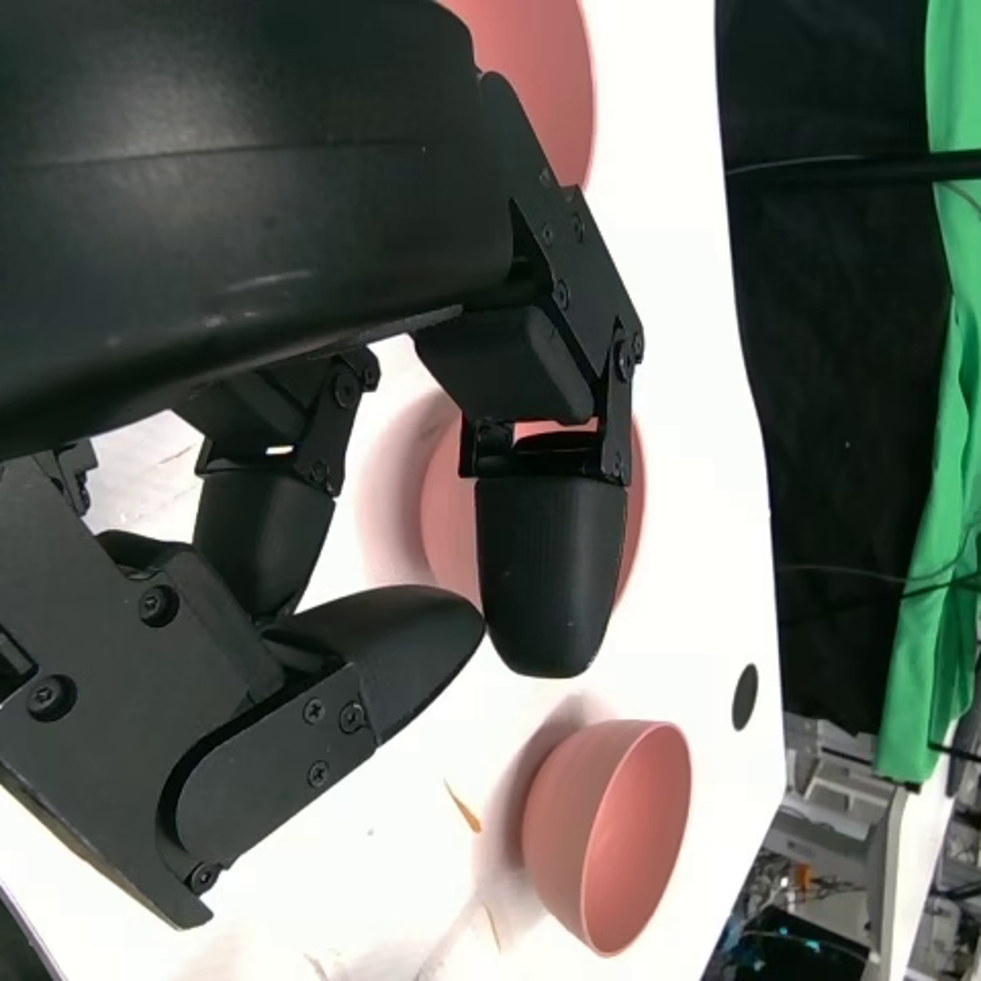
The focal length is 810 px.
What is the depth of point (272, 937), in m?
0.30
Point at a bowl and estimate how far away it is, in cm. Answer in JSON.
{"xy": [614, 867], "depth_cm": 48.2}
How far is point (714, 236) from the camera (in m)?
0.53
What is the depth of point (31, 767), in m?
0.07
